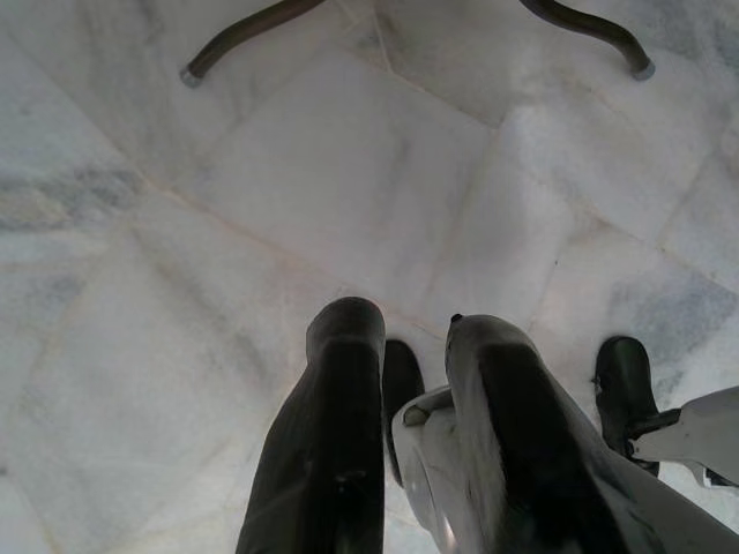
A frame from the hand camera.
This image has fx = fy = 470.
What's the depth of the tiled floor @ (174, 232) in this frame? 61.7 centimetres
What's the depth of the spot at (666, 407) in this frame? 62.8 centimetres
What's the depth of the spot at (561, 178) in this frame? 63.7 centimetres
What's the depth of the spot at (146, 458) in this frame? 60.4 centimetres
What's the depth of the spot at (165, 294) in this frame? 61.4 centimetres
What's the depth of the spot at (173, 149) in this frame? 62.2 centimetres
